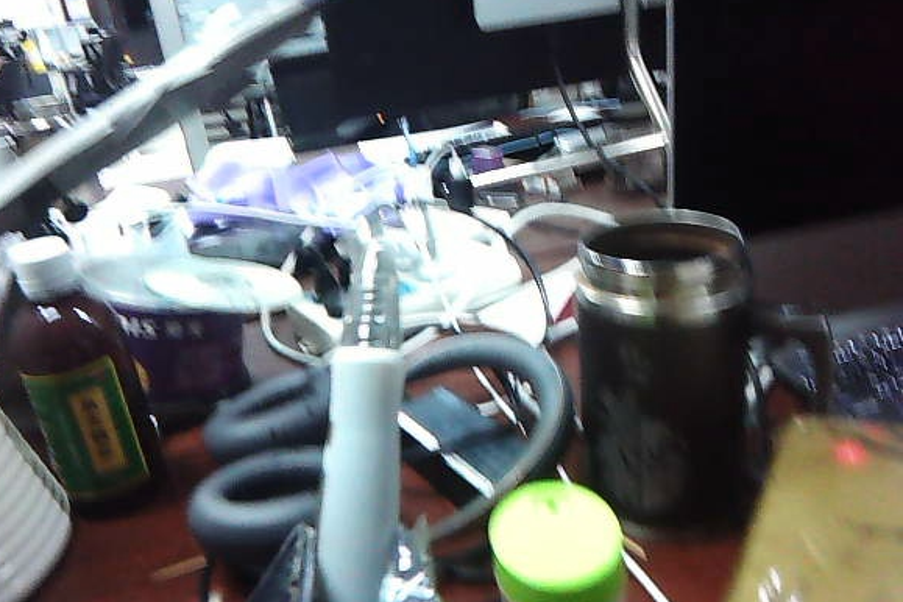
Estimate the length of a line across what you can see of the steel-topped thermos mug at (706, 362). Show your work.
Actual size: about 16.0 cm
Edge pixels: (698, 212), (715, 524)
Apparent size = sqrt((715 - 698)^2 + (524 - 212)^2) = 312 px
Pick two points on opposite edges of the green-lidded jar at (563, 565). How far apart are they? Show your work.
Actual size: about 4.9 cm
Edge pixels: (493, 565), (624, 565)
Apparent size = 624 - 493 = 131 px
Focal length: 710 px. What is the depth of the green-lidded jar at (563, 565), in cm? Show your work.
Distance from the camera = focal length * actual size / apparent size = 710 * 4.9 / 131 = 26.6 cm
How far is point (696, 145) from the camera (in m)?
0.369
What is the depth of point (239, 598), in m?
0.373
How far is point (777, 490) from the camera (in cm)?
26.9
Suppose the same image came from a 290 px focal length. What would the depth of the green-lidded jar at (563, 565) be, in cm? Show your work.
Distance from the camera = focal length * actual size / apparent size = 290 * 4.9 / 131 = 10.8 cm
